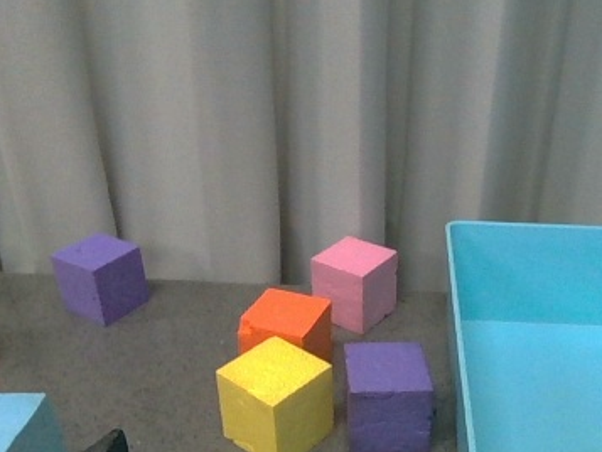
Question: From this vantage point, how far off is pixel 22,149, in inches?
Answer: 26.0 in.

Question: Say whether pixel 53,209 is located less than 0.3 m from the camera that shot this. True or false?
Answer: False.

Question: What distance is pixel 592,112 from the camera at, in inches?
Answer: 25.3 in.

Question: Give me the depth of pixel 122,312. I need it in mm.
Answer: 668 mm.

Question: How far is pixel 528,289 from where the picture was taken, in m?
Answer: 0.624 m.

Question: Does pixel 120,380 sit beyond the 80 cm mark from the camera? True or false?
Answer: False.

